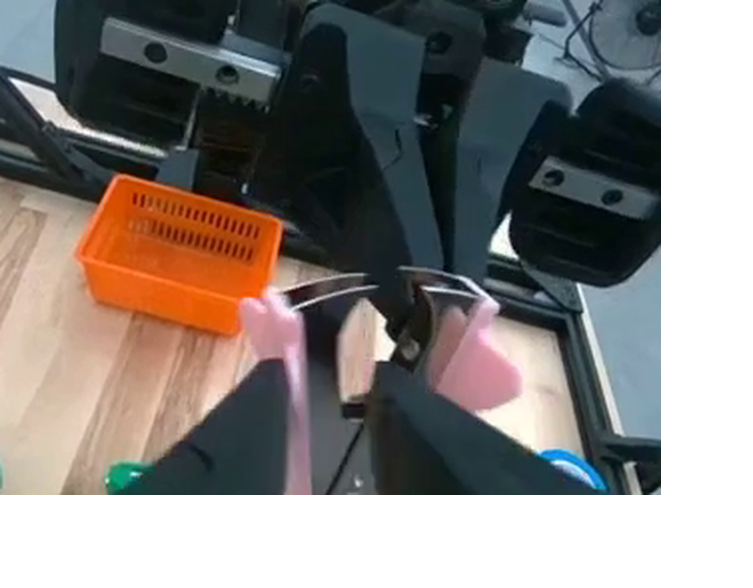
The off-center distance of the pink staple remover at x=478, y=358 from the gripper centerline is 2.9 cm to the right.
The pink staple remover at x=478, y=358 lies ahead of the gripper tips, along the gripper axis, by 1.3 cm.
